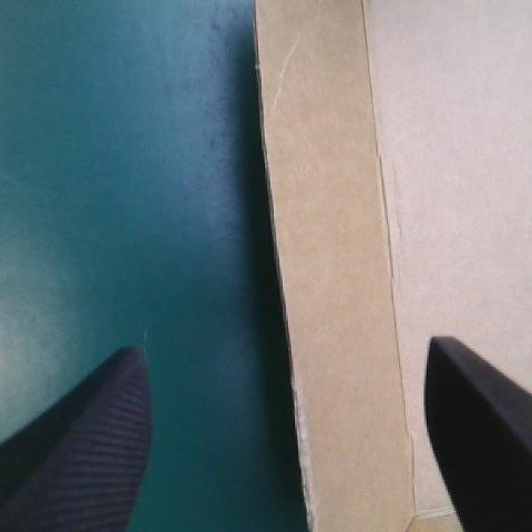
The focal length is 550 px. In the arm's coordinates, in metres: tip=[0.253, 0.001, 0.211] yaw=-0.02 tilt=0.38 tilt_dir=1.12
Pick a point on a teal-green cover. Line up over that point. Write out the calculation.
Teal-green cover: at (100, 204)
Spot straight below the gripper: (235, 298)
Gap right in the picture ≈ -0.061 m
Gap up in the picture ≈ 0.046 m
Picture right, in the arm's axes = (cos(yaw), sin(yaw)) = (cos(-0.02), sin(-0.02)) = (1.000, -0.020)
Picture up, in the arm's axes = (-sin(yaw), cos(yaw)) = (0.020, 1.000)
Move = gap right * picture right + gap up * picture up = -0.061 * (1.000, -0.020) + 0.046 * (0.020, 1.000) = (-0.060, 0.047) m
New position = tip + move = (0.253, 0.001) + (-0.060, 0.047) = (0.193, 0.048) m
Distance to move = sqrt((-0.060)^2 + 0.047^2) = 0.076 m
Lined up already (within 0.02 m)? 0.076 >= 0.02, so no
